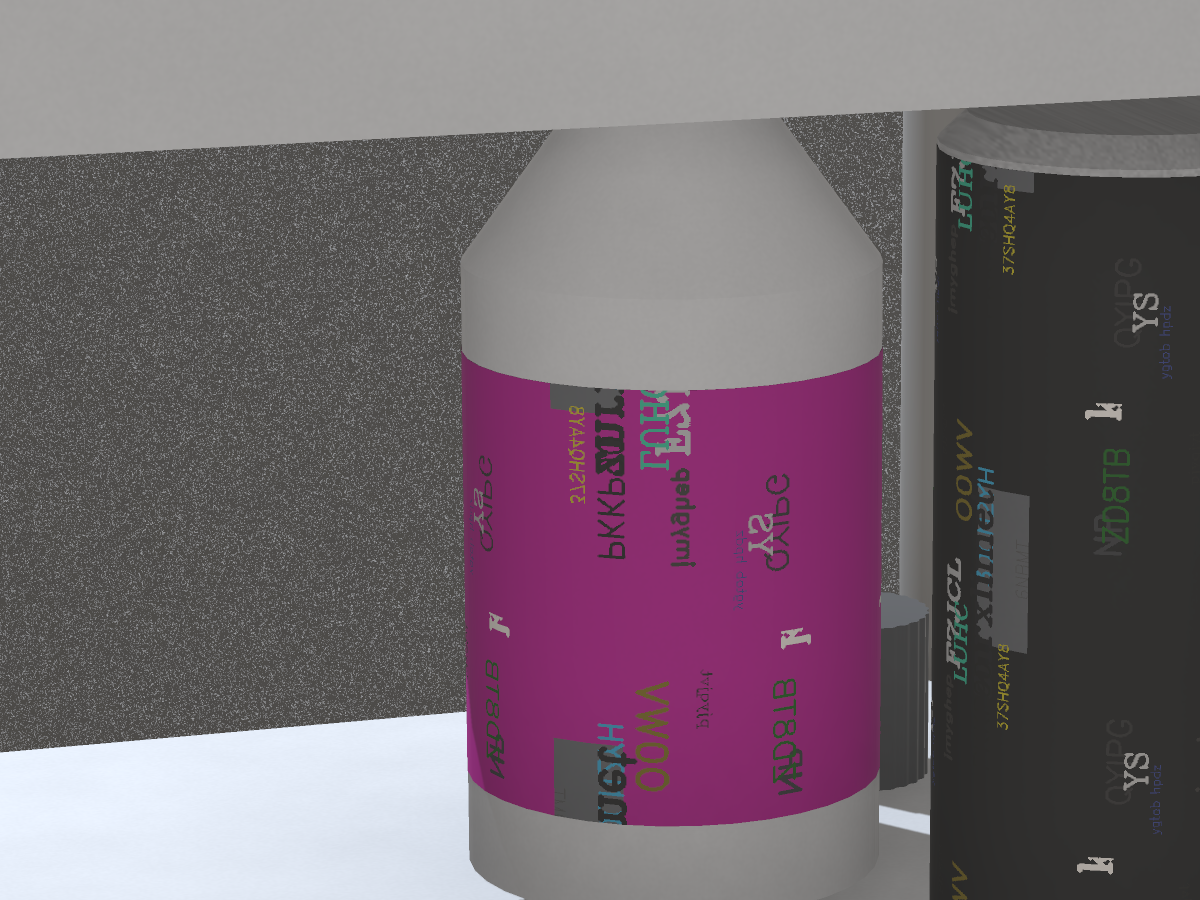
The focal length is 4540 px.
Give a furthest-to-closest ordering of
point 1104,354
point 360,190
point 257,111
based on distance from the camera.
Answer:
point 360,190, point 1104,354, point 257,111

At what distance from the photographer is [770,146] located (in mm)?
699

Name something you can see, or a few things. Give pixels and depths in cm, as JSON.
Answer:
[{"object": "bottle", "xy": [672, 521], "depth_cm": 69.1}]

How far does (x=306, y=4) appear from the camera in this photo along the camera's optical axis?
0.48 m

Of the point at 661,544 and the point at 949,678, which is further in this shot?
the point at 661,544

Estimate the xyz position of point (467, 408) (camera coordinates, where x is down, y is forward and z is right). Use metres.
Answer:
(-0.007, 0.712, -0.021)

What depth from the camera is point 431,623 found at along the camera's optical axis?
3.54 meters

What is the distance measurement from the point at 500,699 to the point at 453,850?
0.04 metres

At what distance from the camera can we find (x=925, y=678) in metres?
0.77

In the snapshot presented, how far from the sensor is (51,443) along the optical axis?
3.68 metres

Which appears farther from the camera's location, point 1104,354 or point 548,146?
point 548,146

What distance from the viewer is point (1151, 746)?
2.031 feet

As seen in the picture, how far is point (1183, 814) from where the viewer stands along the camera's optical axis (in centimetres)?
62.2

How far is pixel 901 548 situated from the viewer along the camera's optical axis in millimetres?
834

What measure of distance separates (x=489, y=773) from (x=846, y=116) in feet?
8.44

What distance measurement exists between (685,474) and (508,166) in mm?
2737

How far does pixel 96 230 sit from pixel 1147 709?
119.86 inches

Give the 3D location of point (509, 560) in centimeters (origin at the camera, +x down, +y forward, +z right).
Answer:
(1.7, 70.4, -1.4)
